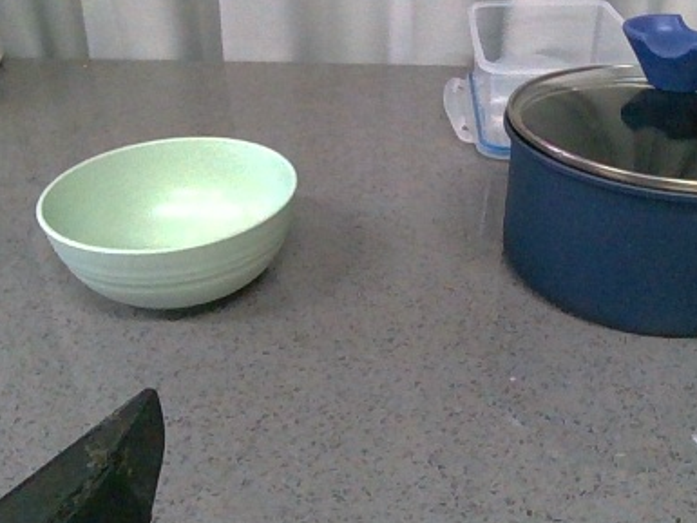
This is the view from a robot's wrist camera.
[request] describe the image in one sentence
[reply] A pale green bowl sits on a speckled grey surface to the left of a navy pot with a glass lid, with a clear plastic container behind the pot and a dark gripper tip at the lower left.
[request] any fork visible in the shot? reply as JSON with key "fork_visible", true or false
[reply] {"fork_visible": false}
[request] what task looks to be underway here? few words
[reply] Unclear, perhaps handling kitchenware
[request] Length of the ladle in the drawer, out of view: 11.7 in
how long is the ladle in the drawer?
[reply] 11.7 in
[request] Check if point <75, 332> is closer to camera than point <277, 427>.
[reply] no
